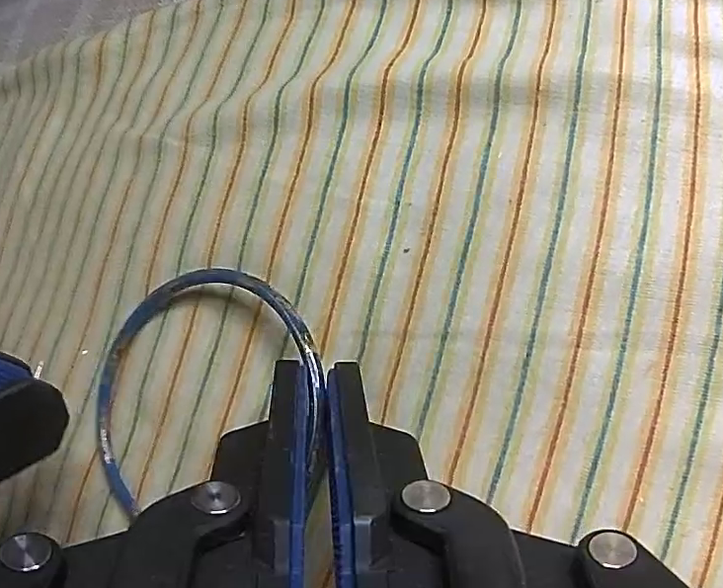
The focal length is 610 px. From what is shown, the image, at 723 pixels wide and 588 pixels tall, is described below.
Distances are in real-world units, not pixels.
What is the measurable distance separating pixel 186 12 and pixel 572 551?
19.0 centimetres

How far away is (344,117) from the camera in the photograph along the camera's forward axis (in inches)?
5.91

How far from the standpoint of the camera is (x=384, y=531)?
0.263 feet

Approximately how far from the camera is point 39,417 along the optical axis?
4.53 inches

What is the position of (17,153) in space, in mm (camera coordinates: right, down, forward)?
(-128, -50, 197)

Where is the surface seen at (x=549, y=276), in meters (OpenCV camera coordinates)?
(0.039, -0.003, 0.123)

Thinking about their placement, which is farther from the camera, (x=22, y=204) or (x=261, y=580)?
(x=22, y=204)

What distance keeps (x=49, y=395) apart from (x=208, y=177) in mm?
75

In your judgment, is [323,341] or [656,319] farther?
[323,341]

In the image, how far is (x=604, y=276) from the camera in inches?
4.66

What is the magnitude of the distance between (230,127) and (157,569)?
4.92 inches

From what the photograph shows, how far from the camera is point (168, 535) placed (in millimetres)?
74

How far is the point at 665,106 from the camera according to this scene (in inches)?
4.71

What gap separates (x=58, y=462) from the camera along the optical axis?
0.156 metres

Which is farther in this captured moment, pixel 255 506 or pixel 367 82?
pixel 367 82

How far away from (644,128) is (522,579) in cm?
9.7

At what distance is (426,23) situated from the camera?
5.85 inches

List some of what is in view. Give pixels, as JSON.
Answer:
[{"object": "thin blue bangle", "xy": [201, 322]}]
